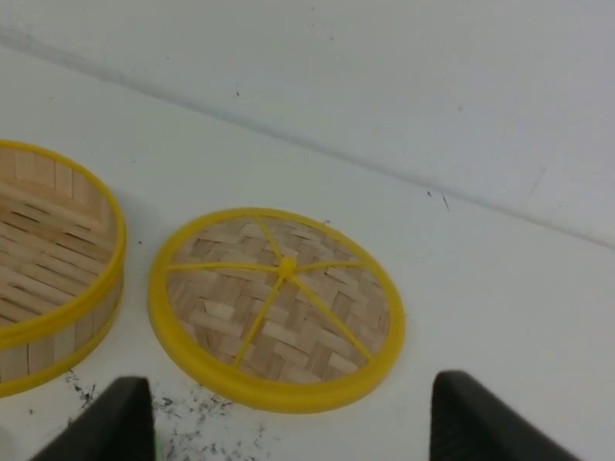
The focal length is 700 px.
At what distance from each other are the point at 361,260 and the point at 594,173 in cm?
28.6

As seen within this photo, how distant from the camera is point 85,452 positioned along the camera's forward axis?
0.284 feet

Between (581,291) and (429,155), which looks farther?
(429,155)

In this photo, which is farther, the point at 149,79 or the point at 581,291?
the point at 149,79

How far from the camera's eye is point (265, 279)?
575 millimetres

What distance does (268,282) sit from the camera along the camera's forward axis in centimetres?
57.3

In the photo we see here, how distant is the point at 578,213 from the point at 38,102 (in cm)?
59.9

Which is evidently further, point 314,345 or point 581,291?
point 581,291

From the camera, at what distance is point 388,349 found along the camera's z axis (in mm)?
570

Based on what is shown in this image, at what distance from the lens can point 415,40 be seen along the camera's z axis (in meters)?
0.71

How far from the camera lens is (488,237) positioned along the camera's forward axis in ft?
2.48

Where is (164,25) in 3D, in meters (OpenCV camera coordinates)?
(-0.157, -0.226, 0.768)

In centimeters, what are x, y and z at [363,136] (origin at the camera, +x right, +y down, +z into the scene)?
(6.3, -10.6, 79.0)

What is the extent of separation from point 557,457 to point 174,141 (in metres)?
0.70

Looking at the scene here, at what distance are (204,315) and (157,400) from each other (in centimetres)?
7.7

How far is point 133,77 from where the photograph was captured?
2.673 ft

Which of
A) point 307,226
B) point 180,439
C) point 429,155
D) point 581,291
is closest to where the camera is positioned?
point 180,439

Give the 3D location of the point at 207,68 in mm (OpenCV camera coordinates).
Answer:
(-112, -182, 786)

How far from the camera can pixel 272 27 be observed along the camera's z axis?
0.74 meters

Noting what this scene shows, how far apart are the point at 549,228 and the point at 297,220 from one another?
1.014 ft

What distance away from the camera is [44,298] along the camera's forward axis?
50.7 centimetres

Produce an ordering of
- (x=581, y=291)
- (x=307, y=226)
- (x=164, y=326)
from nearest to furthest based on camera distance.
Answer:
(x=164, y=326) → (x=307, y=226) → (x=581, y=291)

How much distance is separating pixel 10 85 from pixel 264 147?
0.29 metres
